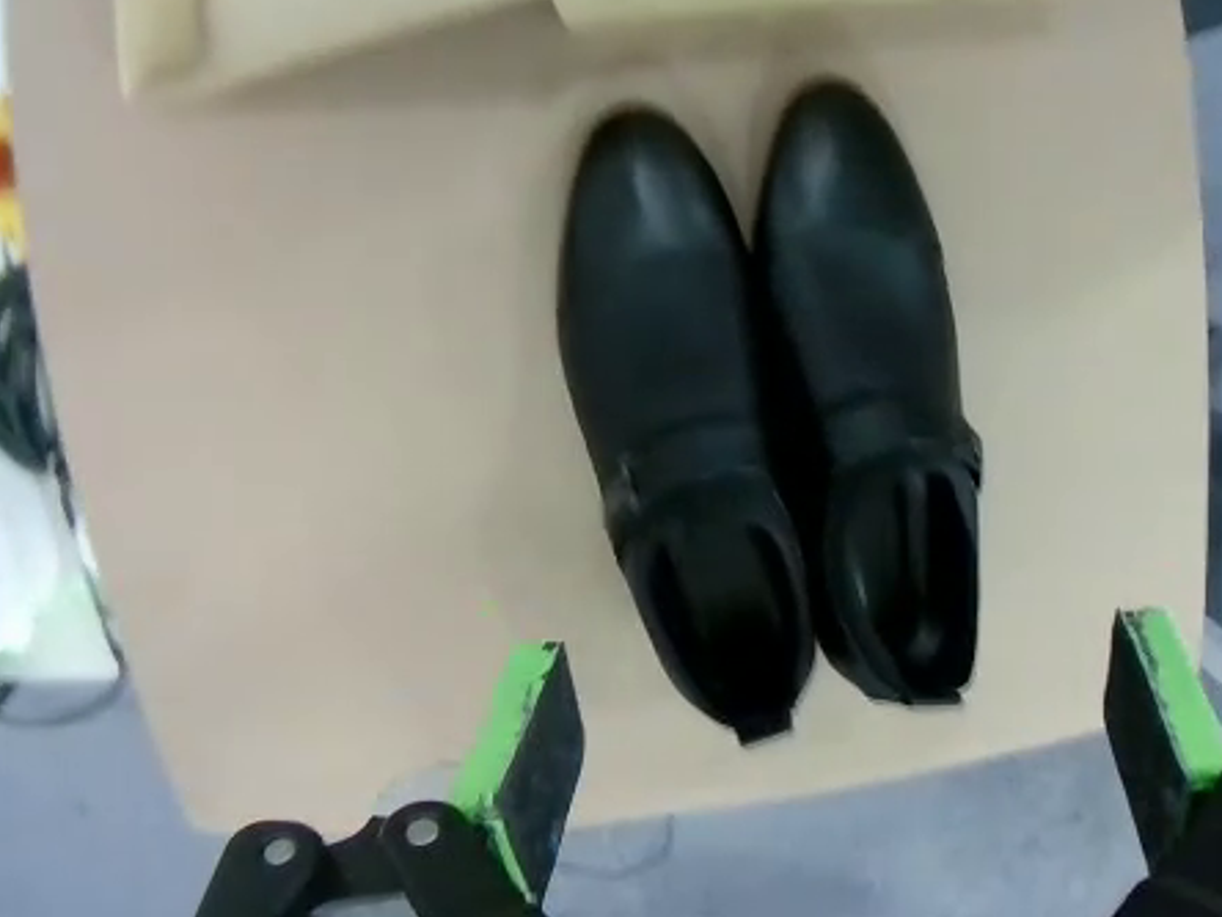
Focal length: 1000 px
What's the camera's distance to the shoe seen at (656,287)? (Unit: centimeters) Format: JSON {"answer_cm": 39.8}
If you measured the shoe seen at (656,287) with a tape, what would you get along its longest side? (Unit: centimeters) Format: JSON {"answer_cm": 25.4}
